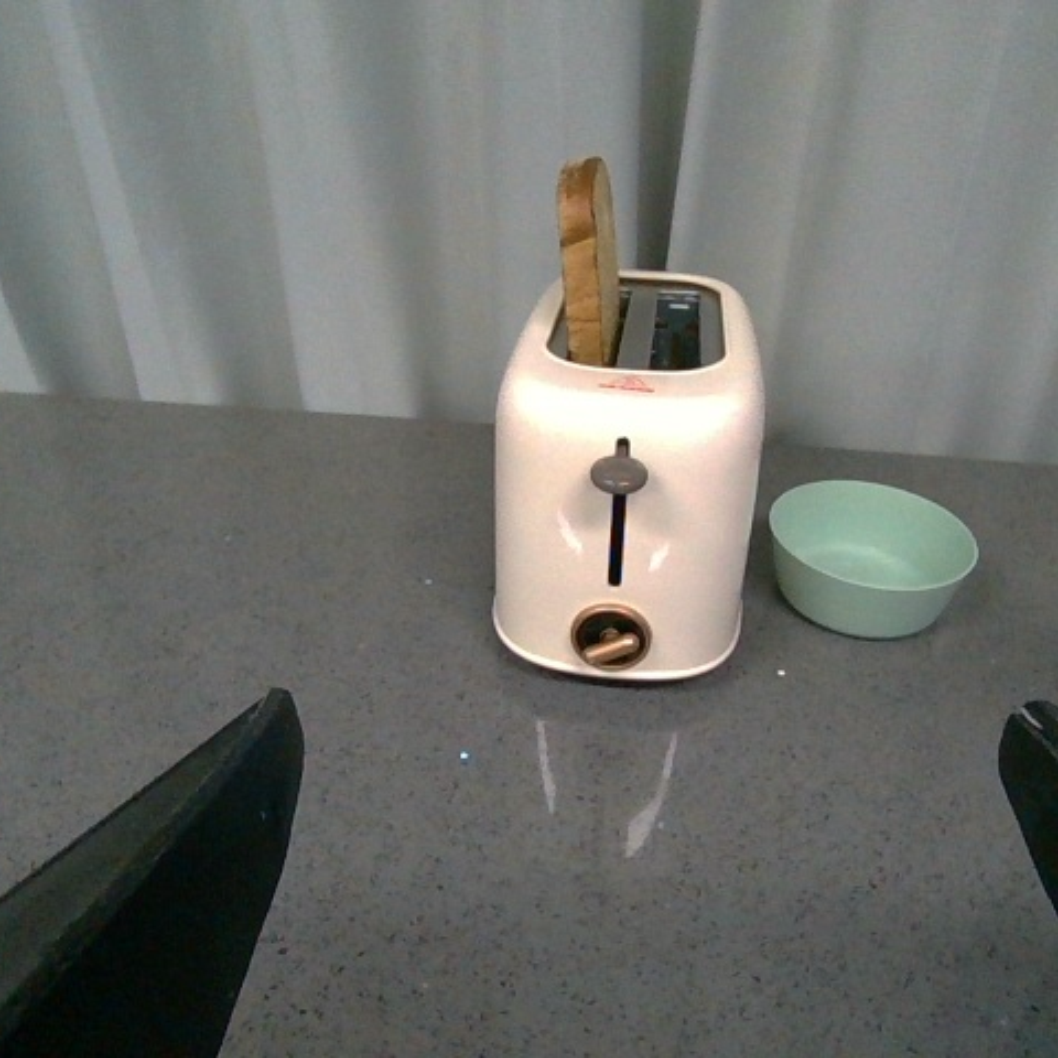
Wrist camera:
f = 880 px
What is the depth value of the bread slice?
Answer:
41.5 cm
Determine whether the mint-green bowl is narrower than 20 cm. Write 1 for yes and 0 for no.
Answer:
1
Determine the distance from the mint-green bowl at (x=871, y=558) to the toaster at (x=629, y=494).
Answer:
25.5 cm
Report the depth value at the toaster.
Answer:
38.6 cm
